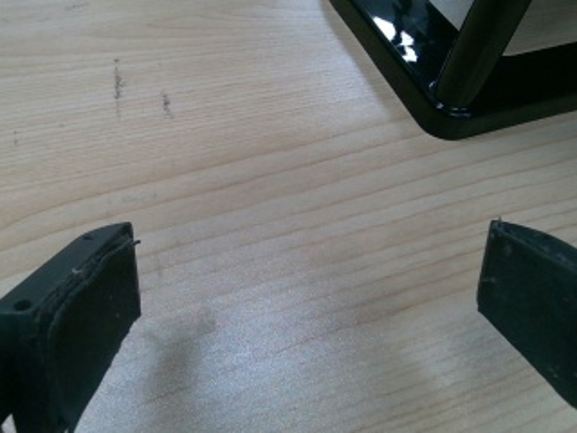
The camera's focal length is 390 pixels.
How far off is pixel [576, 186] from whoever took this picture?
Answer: 15.6 cm
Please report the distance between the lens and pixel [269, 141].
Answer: 16.2 cm
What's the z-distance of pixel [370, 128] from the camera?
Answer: 16.8 cm
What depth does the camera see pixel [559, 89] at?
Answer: 16.9 cm
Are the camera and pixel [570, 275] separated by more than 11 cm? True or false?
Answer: false
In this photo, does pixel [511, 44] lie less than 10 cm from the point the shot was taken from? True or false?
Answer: false
